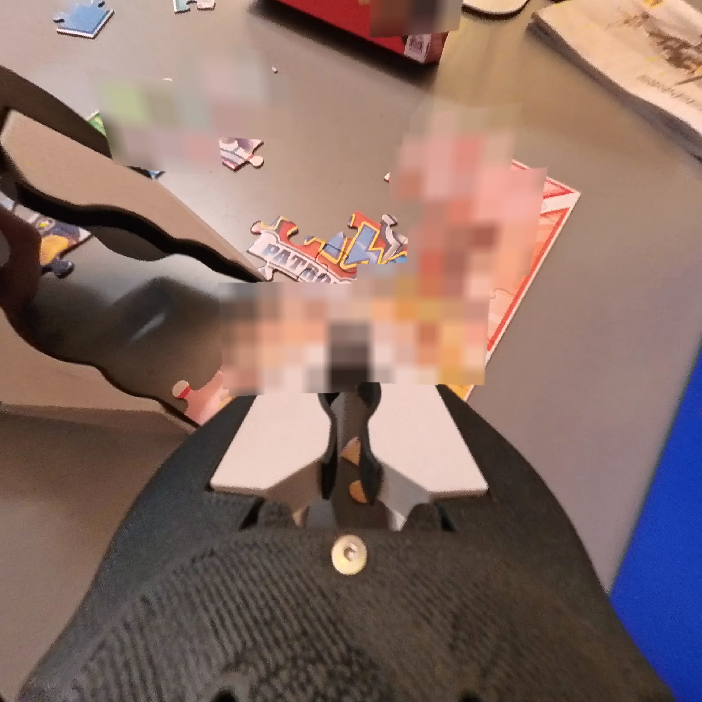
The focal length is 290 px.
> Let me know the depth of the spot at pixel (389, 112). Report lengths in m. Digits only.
0.222
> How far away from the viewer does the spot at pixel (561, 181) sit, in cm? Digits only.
20.5
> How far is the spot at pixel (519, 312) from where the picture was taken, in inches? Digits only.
6.8
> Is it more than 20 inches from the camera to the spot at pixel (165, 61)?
No.
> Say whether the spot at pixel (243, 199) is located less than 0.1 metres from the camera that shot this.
No.
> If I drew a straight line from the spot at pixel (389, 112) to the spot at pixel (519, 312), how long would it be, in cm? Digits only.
17.9
